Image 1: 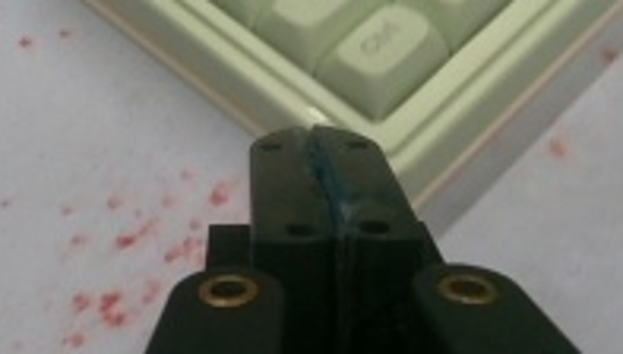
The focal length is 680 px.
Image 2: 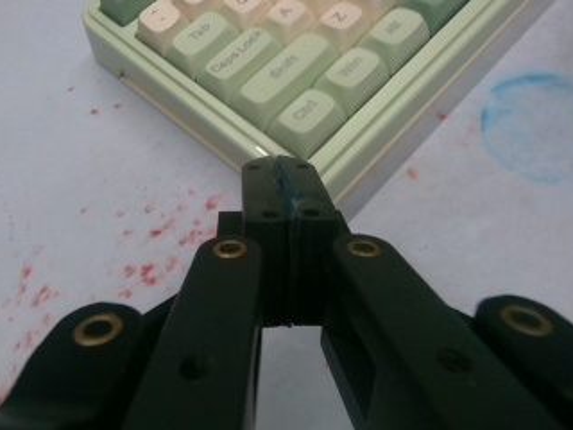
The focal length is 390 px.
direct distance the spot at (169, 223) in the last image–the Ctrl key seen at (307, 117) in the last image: 2.6 in
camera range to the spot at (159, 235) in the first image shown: 6.2 in
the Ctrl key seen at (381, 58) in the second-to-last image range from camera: 5.4 in
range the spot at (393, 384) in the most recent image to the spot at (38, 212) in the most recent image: 6.3 in
